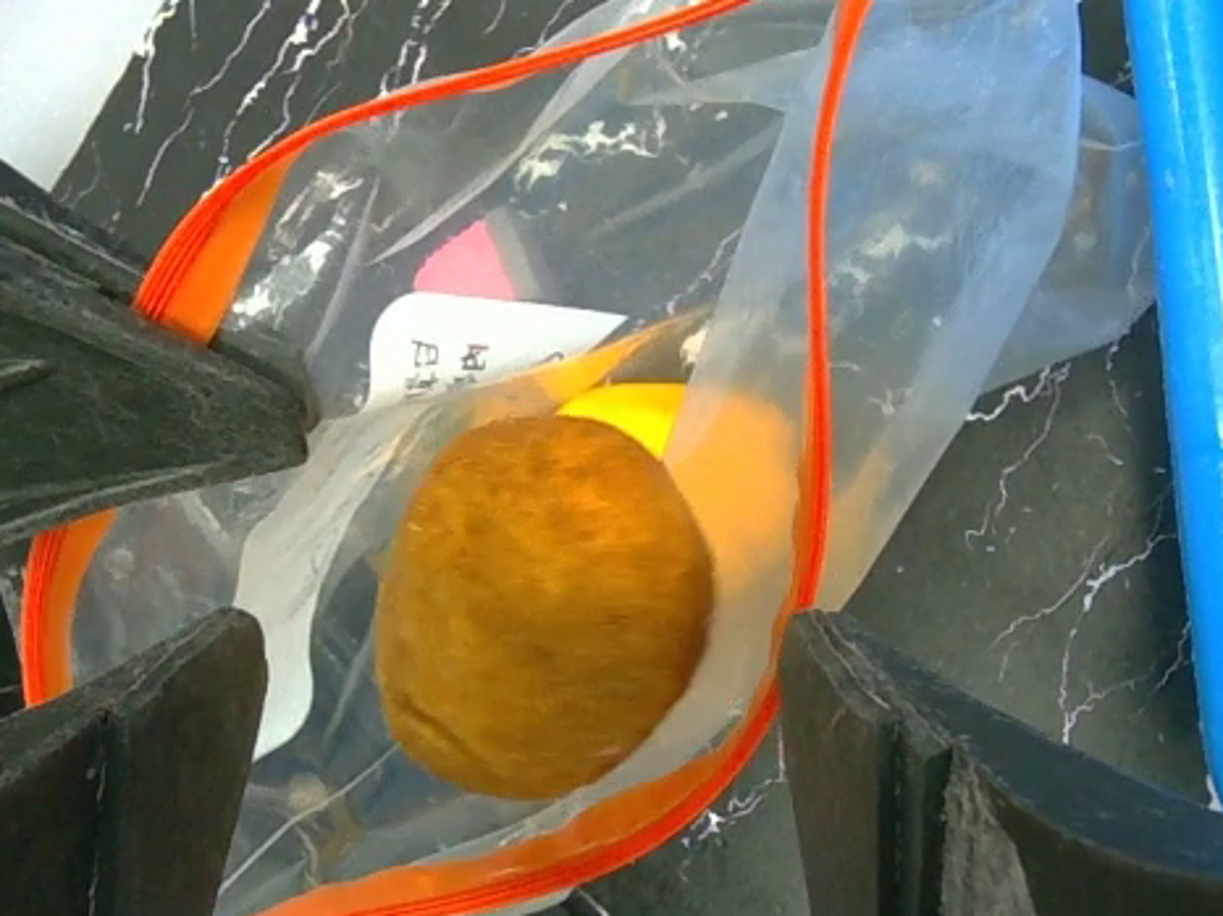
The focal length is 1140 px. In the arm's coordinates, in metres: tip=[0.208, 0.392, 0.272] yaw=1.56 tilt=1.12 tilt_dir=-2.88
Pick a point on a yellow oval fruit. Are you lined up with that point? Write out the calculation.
Yellow oval fruit: at (544, 591)
Where the gripper would land if lowered vertically: (518, 630)
Error right in the image ≈ 0.004 m
Error up in the image ≈ 0.005 m
Image right, in the arm's axes = (cos(yaw), sin(yaw)) = (cos(1.56), sin(1.56)) = (0.011, 1.000)
Image up, in the arm's axes = (-sin(yaw), cos(yaw)) = (-1.000, 0.011)
Move = error right * image right + error up * image up = 0.004 * (0.011, 1.000) + 0.005 * (-1.000, 0.011) = (-0.005, 0.004) m
Target = tip + move = (0.208, 0.392) + (-0.005, 0.004) = (0.203, 0.396) m
Length of the move = sqrt((-0.005)^2 + 0.004^2) = 0.006 m
Lined up (within 0.02 m)? 0.006 < 0.02, so yes
